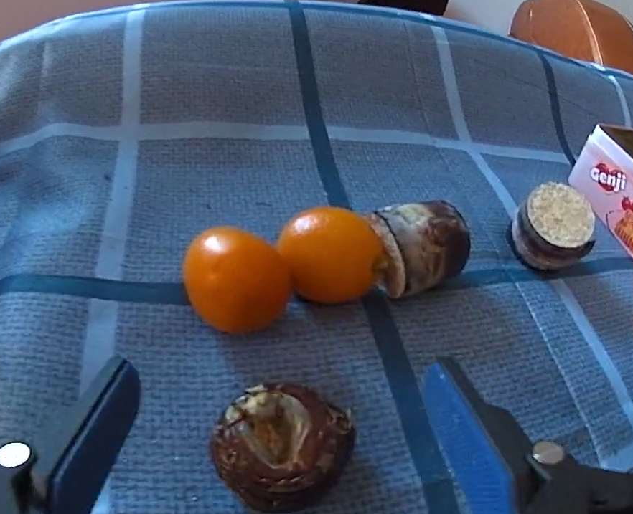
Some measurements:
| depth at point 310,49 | 0.255 metres |
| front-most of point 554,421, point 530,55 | Point 554,421 |
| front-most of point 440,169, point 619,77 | Point 440,169 |
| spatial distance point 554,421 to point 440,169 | 0.155 metres |
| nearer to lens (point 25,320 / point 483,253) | Point 25,320 |
